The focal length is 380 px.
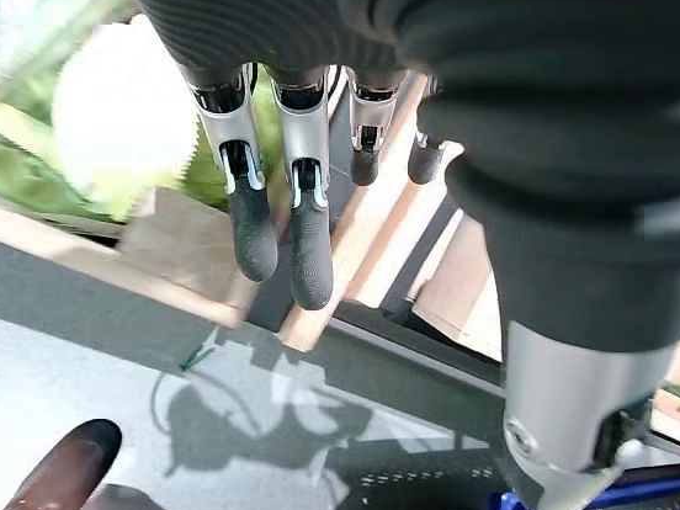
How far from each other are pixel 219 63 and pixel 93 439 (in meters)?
0.578

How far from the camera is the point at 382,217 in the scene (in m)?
0.229

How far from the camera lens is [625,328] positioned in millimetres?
66

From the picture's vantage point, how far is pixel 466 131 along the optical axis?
65 mm

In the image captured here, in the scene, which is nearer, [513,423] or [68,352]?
[513,423]

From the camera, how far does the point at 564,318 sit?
0.231ft

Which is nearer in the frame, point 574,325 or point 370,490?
point 574,325

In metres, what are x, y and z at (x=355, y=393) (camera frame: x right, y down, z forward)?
(0.029, 0.261, 0.719)

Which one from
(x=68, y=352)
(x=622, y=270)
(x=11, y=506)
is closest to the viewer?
(x=622, y=270)

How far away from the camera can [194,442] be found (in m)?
0.595

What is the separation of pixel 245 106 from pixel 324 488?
26.94 inches

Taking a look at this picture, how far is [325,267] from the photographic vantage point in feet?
0.448

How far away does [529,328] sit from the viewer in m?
0.076

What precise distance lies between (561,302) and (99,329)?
0.669 m

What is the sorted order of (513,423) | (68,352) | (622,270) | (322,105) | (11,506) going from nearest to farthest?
(622,270), (513,423), (322,105), (11,506), (68,352)

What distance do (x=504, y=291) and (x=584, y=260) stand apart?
1.8 cm

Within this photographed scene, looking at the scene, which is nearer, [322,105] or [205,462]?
[322,105]

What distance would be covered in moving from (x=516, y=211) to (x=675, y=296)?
0.097 ft

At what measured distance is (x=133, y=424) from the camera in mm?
569

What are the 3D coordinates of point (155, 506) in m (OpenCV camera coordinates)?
(-0.265, 0.363, 0.547)

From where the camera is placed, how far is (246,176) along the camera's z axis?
133 mm

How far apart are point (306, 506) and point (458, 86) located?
2.357 feet

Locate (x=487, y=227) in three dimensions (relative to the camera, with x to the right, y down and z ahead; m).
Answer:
(0.028, -0.005, 0.073)
